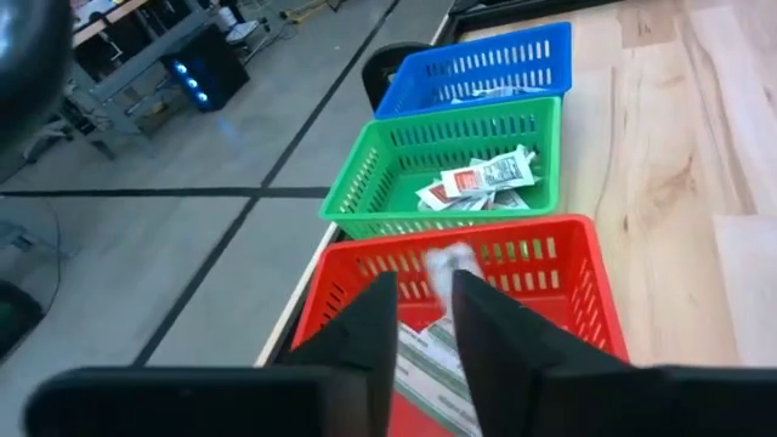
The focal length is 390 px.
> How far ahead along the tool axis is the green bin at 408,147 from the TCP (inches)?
about 9.5 in
